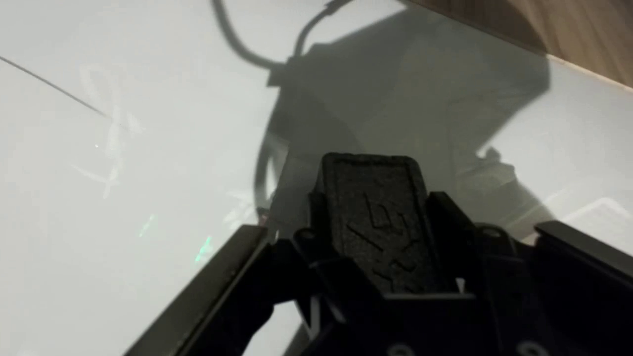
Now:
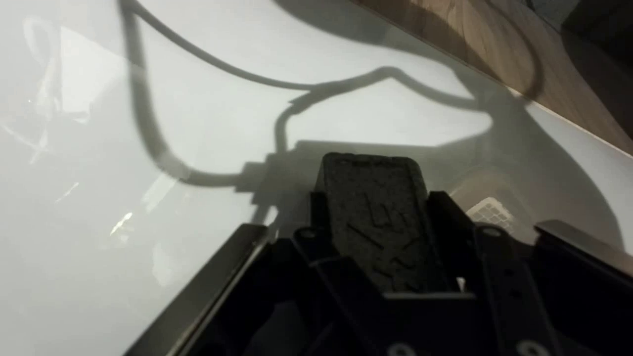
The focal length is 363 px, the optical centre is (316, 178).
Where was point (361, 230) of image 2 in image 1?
moved
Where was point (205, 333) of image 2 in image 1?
on the gripper
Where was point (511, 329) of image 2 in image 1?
on the gripper
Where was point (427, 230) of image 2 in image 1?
on the gripper
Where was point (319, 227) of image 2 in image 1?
on the gripper
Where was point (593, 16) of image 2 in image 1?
out of view
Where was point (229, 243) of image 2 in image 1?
on the gripper
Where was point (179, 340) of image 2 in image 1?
on the gripper
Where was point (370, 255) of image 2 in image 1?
moved
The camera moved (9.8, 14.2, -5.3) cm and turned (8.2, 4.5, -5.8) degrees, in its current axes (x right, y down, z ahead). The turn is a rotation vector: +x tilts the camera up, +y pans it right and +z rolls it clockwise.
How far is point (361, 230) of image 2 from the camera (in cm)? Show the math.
Match in image 1: it moved, so can't triangulate
Estimated depth ≈ 14.9 cm
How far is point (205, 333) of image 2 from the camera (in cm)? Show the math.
Match in image 1: it moves with the camera, so can't triangulate
Estimated depth ≈ 8.2 cm
